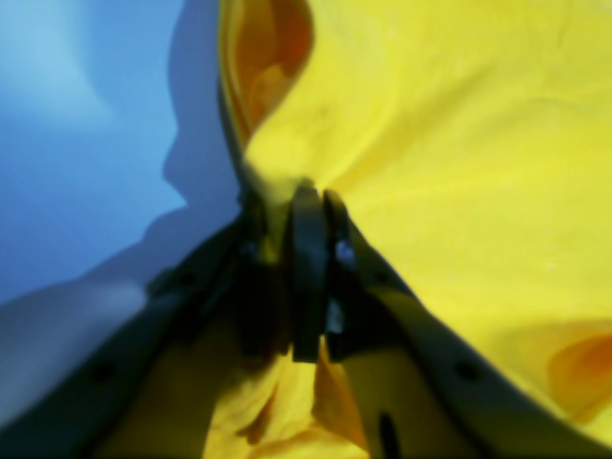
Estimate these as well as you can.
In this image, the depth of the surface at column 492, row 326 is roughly 154 mm.
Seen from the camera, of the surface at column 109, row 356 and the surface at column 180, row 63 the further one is the surface at column 180, row 63.
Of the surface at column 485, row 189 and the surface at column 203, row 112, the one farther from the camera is the surface at column 485, row 189.
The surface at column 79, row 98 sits 110 mm from the camera.
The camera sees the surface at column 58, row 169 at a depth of 109 mm.
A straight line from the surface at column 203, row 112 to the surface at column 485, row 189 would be 103 mm long.
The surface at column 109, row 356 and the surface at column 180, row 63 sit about 89 mm from each other.
